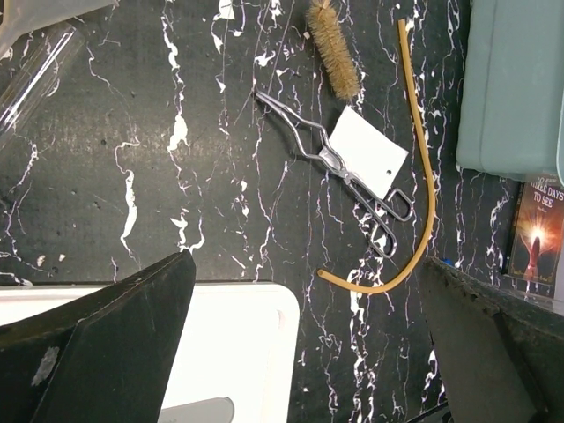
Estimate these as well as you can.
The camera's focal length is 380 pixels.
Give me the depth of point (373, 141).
About 39.2 centimeters.
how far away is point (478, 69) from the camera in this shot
About 45.6 centimeters.
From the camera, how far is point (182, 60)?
About 29.7 centimeters.
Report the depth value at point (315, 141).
About 36.8 centimeters.
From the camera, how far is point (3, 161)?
About 24.5 centimeters.
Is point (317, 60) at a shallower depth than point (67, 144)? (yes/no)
No.
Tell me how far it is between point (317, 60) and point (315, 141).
About 7.6 centimeters.
